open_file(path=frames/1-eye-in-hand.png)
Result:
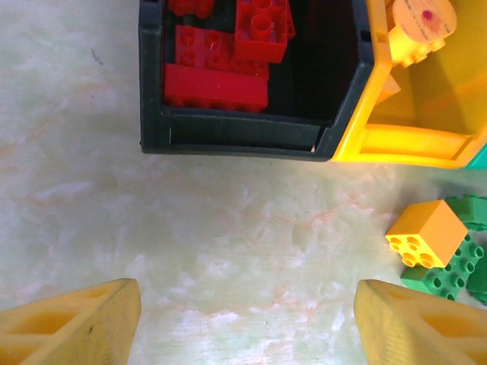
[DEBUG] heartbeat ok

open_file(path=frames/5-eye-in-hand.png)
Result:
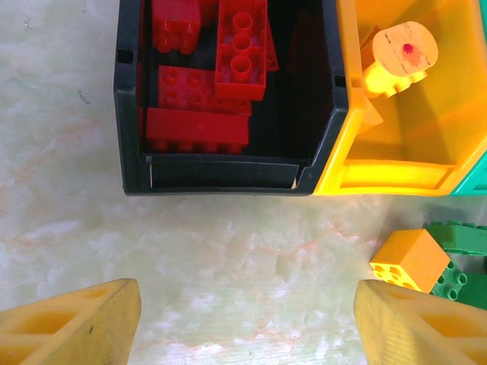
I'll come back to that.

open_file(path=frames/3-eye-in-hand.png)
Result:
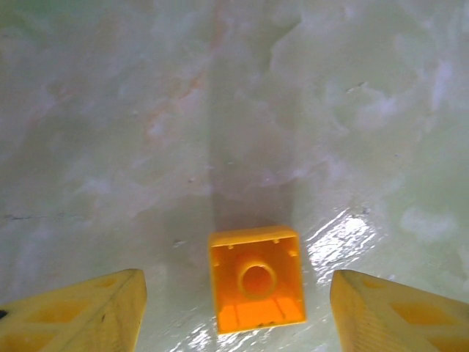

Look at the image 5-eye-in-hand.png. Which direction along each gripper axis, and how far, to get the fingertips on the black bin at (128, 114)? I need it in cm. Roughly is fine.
Looks like 6 centimetres to the left, 3 centimetres up and 7 centimetres forward.
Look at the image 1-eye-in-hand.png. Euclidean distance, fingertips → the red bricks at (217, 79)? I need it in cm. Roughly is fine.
It measures 13 centimetres.
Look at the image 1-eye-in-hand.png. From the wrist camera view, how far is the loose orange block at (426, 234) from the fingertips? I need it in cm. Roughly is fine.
17 centimetres, roughly.
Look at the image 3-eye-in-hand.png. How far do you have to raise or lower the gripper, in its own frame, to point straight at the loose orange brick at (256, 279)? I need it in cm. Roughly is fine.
Moving 1 centimetre down aligns it.
